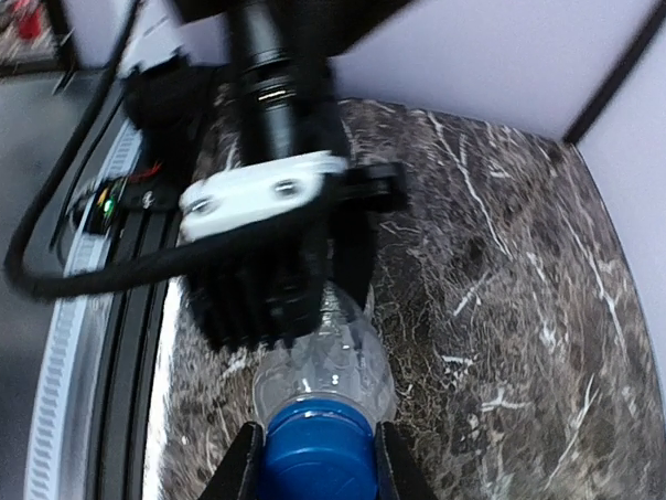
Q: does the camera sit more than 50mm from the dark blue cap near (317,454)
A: yes
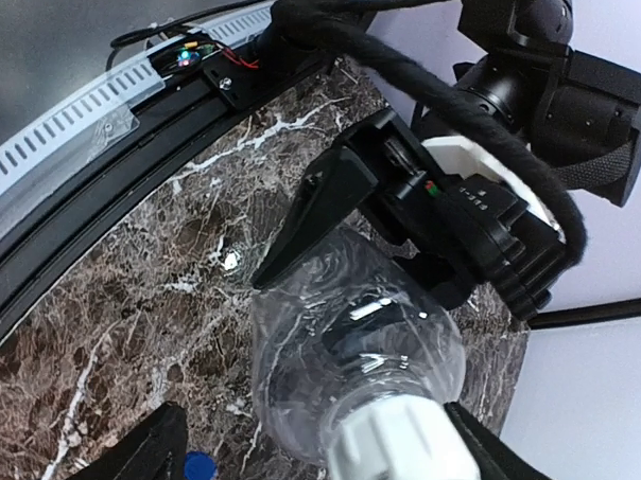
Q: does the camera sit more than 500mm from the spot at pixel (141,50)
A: no
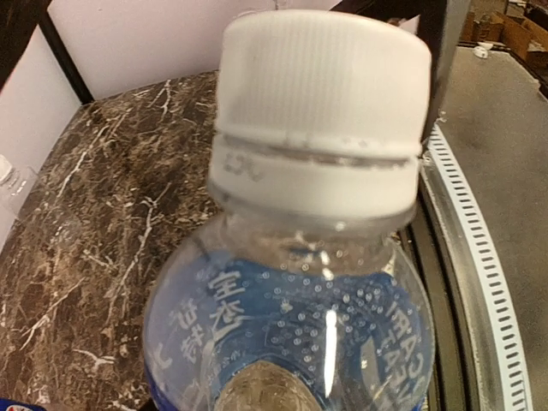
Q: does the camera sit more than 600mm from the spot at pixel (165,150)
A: no
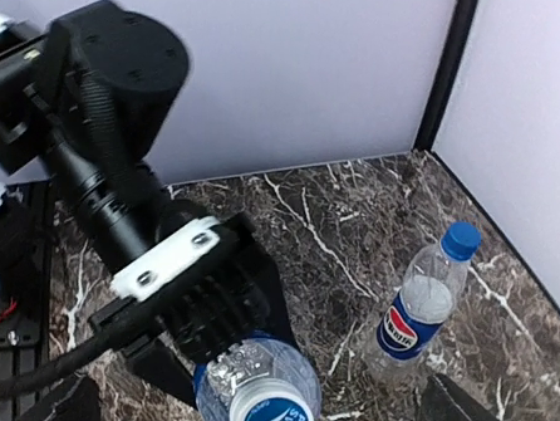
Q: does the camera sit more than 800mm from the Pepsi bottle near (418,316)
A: no
